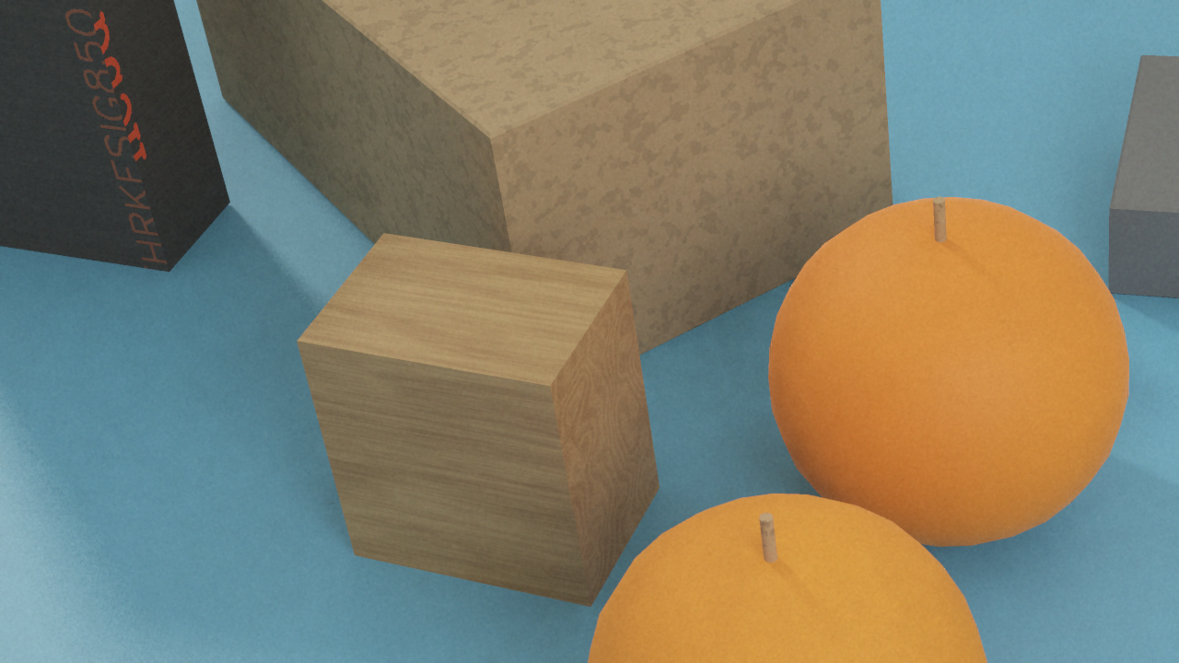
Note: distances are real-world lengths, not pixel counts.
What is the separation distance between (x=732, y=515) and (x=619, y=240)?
0.144 metres

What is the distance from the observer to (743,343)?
0.578 meters

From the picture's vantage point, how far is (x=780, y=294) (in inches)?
23.33

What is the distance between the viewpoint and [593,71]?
1.756ft

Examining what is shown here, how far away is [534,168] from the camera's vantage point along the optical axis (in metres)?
0.531

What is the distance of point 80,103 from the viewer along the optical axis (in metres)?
0.609

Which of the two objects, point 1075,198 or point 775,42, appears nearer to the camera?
point 775,42

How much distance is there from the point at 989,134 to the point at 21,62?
27.1cm

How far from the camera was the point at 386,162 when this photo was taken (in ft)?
1.948

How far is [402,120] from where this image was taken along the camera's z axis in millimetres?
568

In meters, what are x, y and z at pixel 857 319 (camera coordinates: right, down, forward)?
(0.057, -0.003, 0.472)

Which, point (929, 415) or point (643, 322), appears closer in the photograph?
point (929, 415)

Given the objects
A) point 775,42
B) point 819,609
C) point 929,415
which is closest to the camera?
point 819,609

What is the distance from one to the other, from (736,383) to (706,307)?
2.7 centimetres

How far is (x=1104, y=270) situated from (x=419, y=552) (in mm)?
196

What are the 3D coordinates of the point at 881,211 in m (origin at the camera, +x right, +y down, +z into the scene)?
(0.065, -0.027, 0.500)

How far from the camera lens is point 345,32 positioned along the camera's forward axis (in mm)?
577
